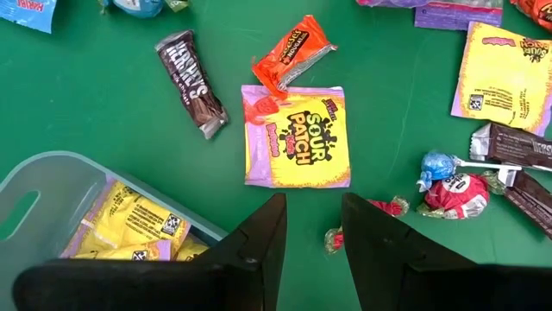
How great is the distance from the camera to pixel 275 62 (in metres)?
0.203

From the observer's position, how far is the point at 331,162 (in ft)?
0.676

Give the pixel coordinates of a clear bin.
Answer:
(51, 186)

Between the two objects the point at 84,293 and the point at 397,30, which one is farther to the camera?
the point at 397,30

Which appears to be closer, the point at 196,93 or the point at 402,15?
the point at 196,93

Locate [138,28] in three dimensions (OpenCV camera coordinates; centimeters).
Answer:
(-10.8, -10.0, 21.4)

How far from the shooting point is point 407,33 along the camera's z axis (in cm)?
22.8

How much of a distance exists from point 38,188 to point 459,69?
31.4 cm

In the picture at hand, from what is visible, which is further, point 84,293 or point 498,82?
point 498,82

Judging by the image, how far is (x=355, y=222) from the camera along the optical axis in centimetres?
8.5

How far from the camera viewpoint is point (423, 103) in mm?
227

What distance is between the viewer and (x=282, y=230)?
8.9 centimetres

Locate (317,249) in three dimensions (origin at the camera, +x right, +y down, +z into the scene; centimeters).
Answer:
(3.0, 7.0, 21.5)

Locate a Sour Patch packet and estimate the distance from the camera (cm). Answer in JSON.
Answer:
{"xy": [296, 136], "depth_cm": 20.5}

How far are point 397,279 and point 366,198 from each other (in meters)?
0.164

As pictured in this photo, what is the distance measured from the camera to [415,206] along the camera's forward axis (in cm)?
22.2

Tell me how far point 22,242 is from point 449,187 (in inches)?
11.42

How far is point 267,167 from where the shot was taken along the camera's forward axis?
20.3 cm

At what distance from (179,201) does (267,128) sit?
86 millimetres
